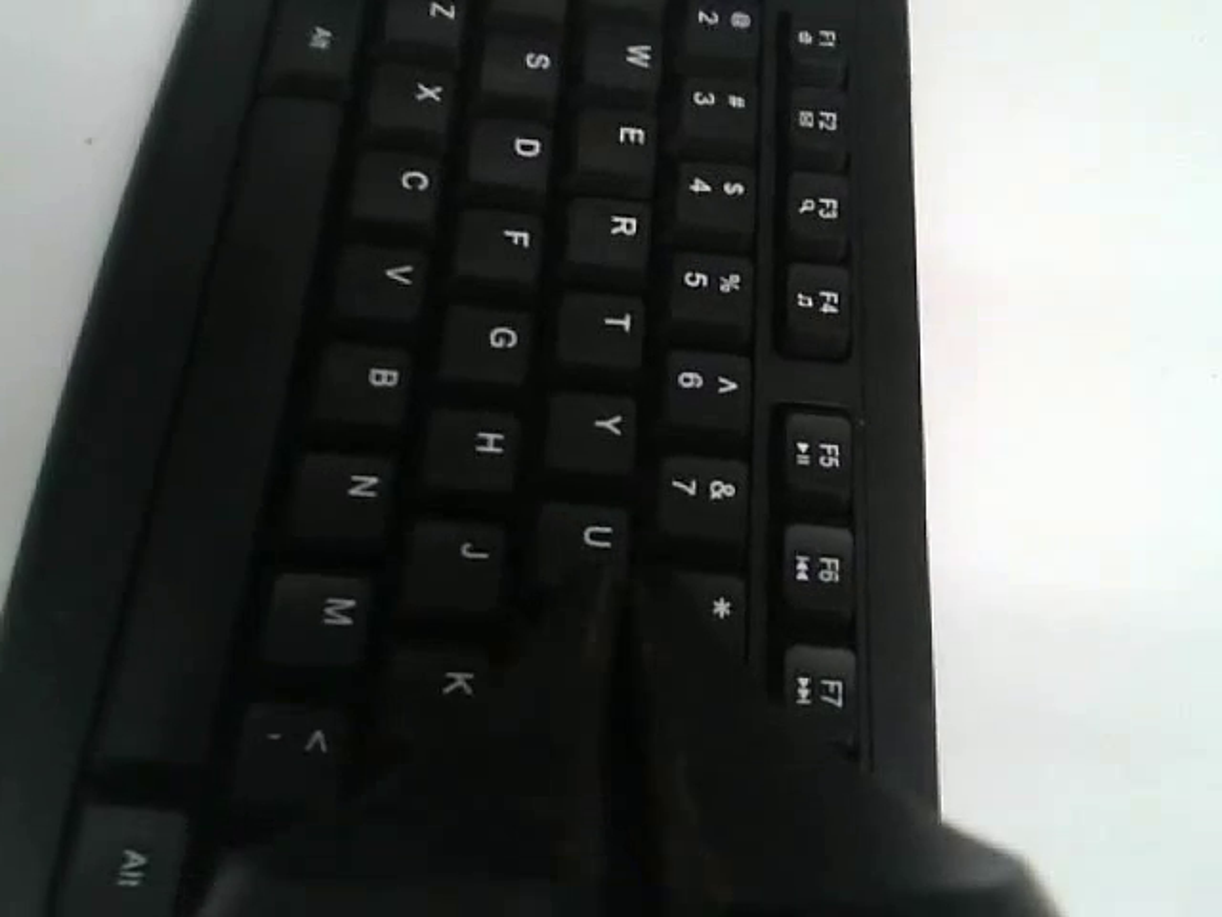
Looking at this photo, what's the depth of the keyboard seen at x=493, y=300?
(a) 0.16m
(b) 0.26m
(c) 0.10m
Answer: (a) 0.16m
